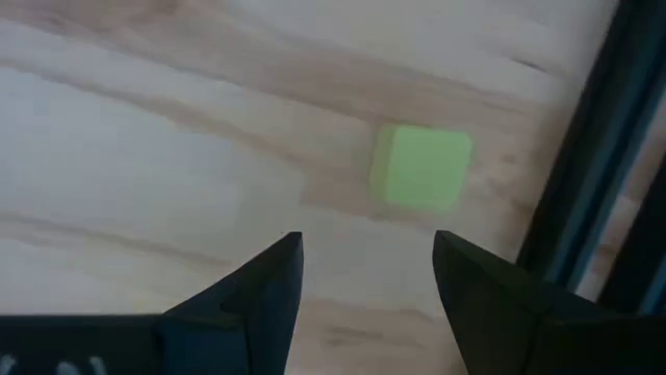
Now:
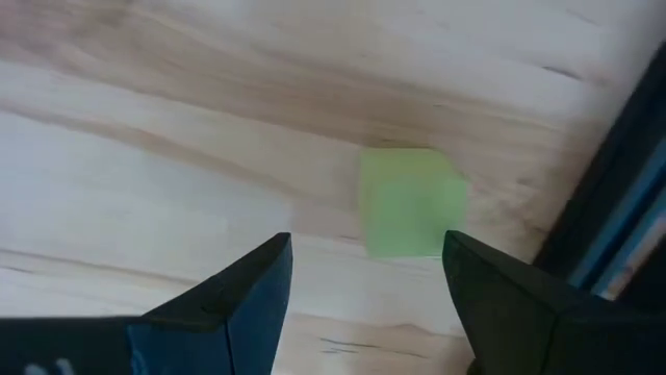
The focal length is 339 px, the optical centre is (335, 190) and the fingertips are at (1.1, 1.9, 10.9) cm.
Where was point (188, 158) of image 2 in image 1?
[216, 130]
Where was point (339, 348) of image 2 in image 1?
[347, 337]
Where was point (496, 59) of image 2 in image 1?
[477, 54]
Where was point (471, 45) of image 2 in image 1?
[456, 42]
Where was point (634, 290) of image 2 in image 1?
[619, 268]
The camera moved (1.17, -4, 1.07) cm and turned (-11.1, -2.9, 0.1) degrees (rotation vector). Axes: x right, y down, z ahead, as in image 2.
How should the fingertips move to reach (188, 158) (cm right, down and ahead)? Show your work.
Match in image 1: (216, 130)
Lens distortion: small
With the camera's turn undone = (216, 130) rotated by (11.1, 2.9, -0.1) degrees = (229, 61)
Parallax in y = 61 - 158 = -97 px
Pixels from centre = 61 - 190 = -129 px
Depth = (focal length × move down - pixels from centre × move ahead) / parallax = (339 × (-4) - (-129) × 1.07) / (-97) = (-1356 - (-138.03)) / (-97) = -1217.97 / (-97) = 12.6 cm
Right of the camera = (x - centre x) × depth / focal length = (188 - 335) × 12.6 / 339 = -5.5 cm
Down from the camera = (y - centre y) × depth / focal length = (158 - 190) × 12.6 / 339 = -1.2 cm
Offset = (right, down, depth) - fingertips = (-5.5, -1.2, 12.6) - (1.1, 1.9, 10.9) = (-6.6, -3.1, 1.7) cm
Is that point where the fingertips would close? no
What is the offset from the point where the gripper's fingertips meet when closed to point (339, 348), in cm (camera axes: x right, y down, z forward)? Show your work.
Match in image 1: (347, 337)
Lens distortion: small
With the camera's turn undone = (347, 337) rotated by (11.1, 2.9, -0.1) degrees = (363, 264)
Parallax in y = 264 - 348 = -84 px
Pixels from centre = 264 - 190 = 74 px
Depth = (focal length × move down - pixels from centre × move ahead) / parallax = (339 × (-4) - 74 × 1.07) / (-84) = (-1356 - 79.18) / (-84) = -1435.18 / (-84) = 17.1 cm
Right of the camera = (x - centre x) × depth / focal length = (339 - 335) × 17.1 / 339 = 0.2 cm
Down from the camera = (y - centre y) × depth / focal length = (348 - 190) × 17.1 / 339 = 8.0 cm
Offset = (right, down, depth) - fingertips = (0.2, 8.0, 17.1) - (1.1, 1.9, 10.9) = (-0.9, 6.1, 6.2) cm
Is that point where the fingertips would close? no
